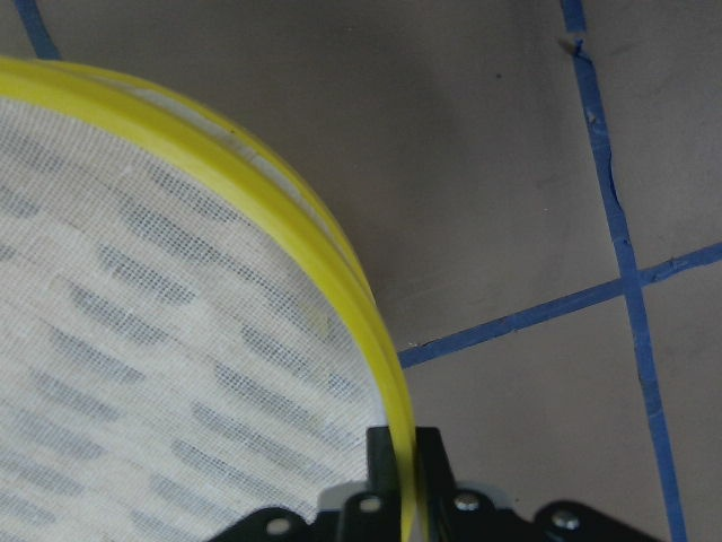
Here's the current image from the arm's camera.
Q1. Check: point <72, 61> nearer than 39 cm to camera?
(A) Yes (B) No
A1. A

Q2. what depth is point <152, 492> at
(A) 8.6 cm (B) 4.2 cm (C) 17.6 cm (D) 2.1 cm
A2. C

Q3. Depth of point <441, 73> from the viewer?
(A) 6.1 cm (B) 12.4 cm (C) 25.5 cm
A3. C

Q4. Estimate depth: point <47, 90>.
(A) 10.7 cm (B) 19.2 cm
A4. A

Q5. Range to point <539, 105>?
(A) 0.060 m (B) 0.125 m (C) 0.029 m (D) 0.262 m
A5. D

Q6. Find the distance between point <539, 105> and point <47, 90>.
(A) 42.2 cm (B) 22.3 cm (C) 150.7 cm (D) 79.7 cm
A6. B

